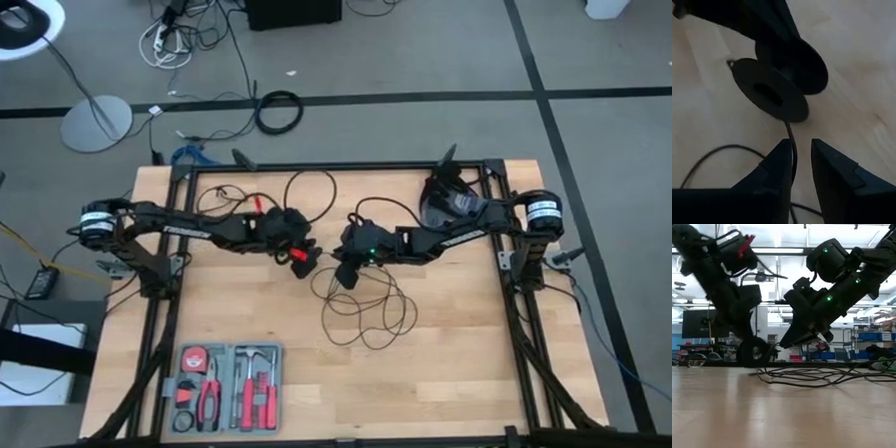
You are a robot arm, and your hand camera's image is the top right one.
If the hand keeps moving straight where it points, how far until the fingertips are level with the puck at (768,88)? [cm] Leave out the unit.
6.0

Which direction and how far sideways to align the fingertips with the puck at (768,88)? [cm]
left 2.0

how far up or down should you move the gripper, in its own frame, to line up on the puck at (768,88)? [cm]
up 1.8

